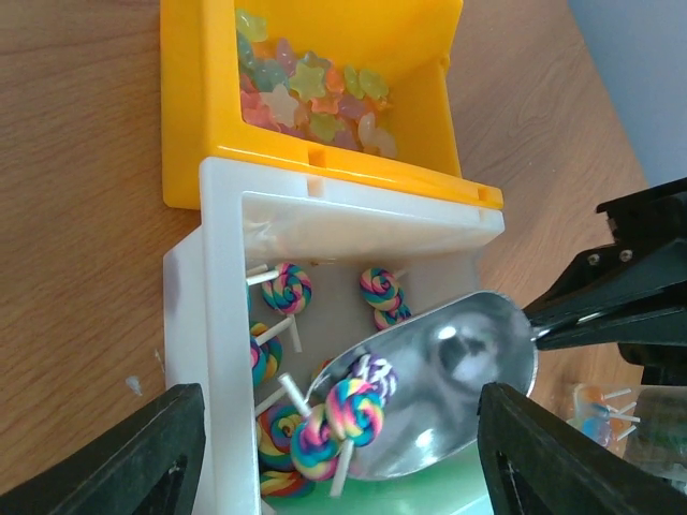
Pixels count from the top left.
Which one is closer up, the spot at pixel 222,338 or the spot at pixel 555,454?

The spot at pixel 555,454

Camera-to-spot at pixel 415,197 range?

6 in

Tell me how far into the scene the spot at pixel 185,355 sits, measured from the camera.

6 in

